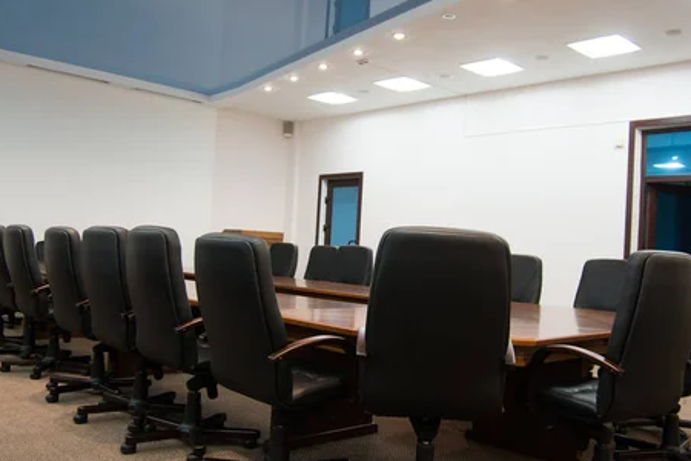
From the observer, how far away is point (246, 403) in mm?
3733

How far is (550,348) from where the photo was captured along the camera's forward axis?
2172 mm

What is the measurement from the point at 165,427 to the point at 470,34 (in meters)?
4.42

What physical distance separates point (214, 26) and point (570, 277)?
525 centimetres

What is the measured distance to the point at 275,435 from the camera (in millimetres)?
2371

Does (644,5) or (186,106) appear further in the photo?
(186,106)

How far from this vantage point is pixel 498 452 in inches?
120

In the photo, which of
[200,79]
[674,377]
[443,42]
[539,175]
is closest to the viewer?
[674,377]

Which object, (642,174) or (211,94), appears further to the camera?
(211,94)

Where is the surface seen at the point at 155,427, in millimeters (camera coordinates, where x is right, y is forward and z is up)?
(-955, 3020, -996)

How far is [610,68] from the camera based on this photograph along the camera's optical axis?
6396 millimetres

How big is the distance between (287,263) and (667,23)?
4.09 metres

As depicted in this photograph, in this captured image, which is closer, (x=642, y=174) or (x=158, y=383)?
(x=158, y=383)

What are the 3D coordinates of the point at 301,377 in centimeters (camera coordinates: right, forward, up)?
(-17, 232, -57)

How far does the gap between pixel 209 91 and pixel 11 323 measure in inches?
183

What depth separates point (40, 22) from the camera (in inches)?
272

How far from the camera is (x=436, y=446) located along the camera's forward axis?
3081 millimetres

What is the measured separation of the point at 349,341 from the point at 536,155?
223 inches

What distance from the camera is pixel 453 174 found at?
26.5 feet

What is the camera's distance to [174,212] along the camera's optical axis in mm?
9220

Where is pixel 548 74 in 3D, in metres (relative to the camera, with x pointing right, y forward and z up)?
(2.37, 6.77, 1.81)

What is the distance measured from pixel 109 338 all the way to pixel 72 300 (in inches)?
21.2

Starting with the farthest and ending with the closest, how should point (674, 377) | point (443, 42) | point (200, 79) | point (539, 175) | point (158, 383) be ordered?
point (200, 79), point (539, 175), point (443, 42), point (158, 383), point (674, 377)
